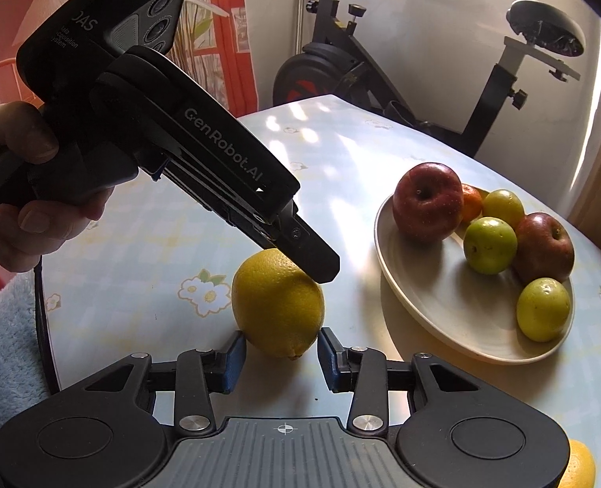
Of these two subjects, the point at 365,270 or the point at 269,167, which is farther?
the point at 365,270

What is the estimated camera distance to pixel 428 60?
0.835 meters

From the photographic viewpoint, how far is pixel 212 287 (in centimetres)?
21.6

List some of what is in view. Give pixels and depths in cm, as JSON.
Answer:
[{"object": "exercise bike", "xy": [374, 71], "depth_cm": 75.7}]

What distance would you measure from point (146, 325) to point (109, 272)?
7.8cm

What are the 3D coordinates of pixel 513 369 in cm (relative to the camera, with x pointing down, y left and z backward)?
(8.5, -15.6, -15.7)

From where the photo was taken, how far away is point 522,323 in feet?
0.534

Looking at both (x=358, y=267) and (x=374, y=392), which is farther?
(x=358, y=267)

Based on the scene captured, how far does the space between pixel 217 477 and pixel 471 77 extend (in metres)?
1.111

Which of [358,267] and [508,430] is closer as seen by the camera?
[508,430]

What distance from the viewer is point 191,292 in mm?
213

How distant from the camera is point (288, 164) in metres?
0.344

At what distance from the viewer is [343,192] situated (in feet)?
0.991

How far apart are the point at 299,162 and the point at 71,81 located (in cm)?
28.7

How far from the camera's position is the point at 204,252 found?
0.797 feet

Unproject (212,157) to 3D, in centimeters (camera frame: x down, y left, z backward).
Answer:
(-2.8, 2.7, -8.8)

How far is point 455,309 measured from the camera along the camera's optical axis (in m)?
0.193

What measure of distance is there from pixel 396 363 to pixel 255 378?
10.4 centimetres
